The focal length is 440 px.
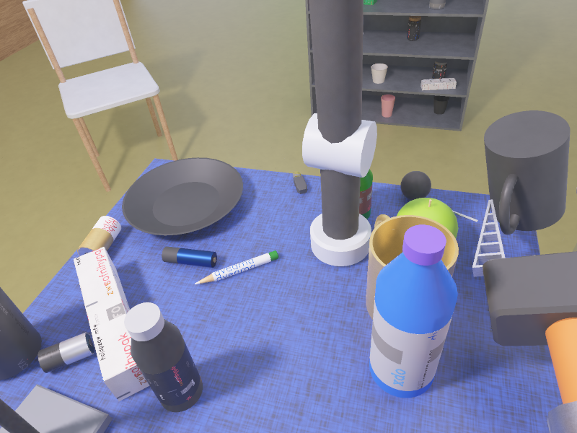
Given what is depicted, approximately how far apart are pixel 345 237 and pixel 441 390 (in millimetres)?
201

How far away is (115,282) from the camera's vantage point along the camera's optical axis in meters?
0.512

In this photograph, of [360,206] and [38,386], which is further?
[360,206]

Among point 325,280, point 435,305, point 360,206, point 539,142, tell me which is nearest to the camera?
point 435,305

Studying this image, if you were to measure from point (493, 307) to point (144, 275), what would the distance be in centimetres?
41.8

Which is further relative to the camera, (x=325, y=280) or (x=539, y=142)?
(x=325, y=280)

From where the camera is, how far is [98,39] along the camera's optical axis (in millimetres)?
2217

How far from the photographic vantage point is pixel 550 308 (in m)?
0.346

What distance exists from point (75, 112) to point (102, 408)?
1.861 m

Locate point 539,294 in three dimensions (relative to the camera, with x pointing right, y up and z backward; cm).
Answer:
(20.4, -6.4, -35.6)

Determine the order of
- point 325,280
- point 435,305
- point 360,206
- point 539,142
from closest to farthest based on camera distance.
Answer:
point 435,305 → point 539,142 → point 325,280 → point 360,206

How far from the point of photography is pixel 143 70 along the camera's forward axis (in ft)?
7.483

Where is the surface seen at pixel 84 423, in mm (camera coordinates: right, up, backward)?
(-197, -200, -421)

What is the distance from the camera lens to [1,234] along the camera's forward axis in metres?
2.116

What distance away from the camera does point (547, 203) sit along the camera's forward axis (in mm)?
468

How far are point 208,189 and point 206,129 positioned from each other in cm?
208.3

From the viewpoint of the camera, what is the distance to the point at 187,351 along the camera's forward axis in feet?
1.343

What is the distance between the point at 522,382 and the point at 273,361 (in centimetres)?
25.0

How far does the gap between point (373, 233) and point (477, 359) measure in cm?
16.9

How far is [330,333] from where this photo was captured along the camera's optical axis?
19.27 inches

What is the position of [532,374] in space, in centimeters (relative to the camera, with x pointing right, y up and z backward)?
(24.4, -15.7, -43.6)

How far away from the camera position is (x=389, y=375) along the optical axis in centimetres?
41.1

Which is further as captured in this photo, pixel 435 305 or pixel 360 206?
pixel 360 206
